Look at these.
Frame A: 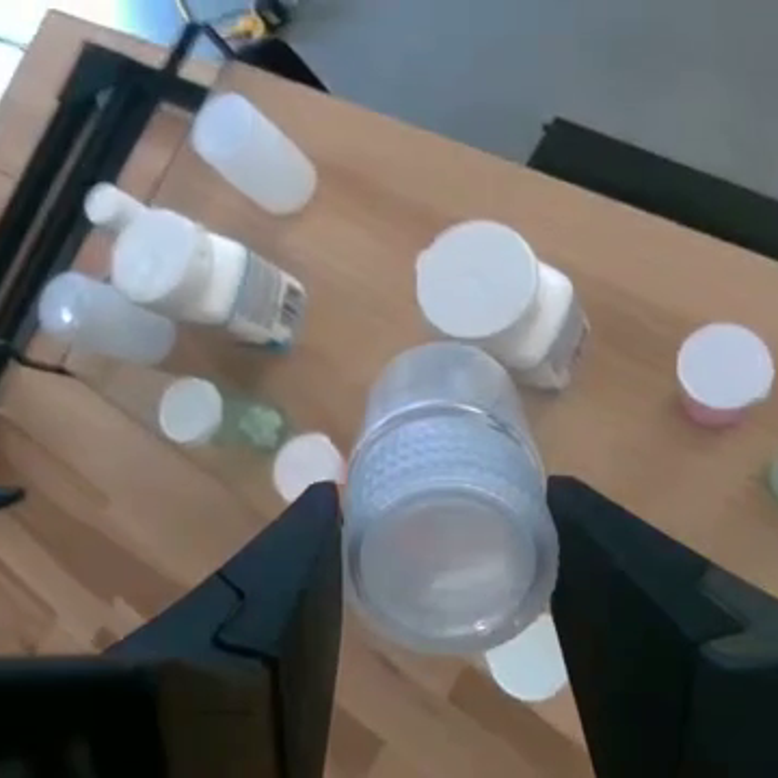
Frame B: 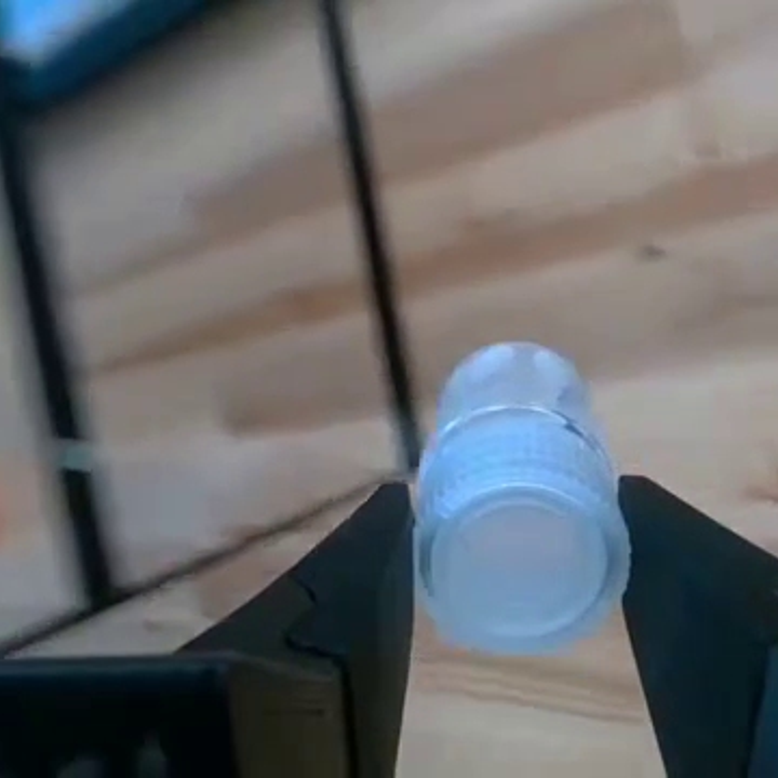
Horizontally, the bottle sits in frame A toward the left.
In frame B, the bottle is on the right.
